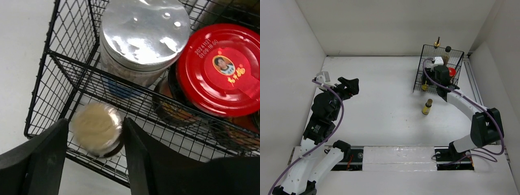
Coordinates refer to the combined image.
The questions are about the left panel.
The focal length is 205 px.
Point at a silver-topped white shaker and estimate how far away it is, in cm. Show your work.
Pixel: (145, 24)
Edges: (102, 16), (182, 50)
Span in pixels = √((182 − 102)² + (50 − 16)²) = 87 px
True span ≈ 5.6 cm
Distance = focal length × true span / span in pixels = 205 × 5.6 / 87 = 13.2 cm
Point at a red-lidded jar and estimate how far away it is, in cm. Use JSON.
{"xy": [224, 69], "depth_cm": 13.4}
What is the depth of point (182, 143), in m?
0.287
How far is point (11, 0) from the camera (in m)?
0.365
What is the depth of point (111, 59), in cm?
13.8
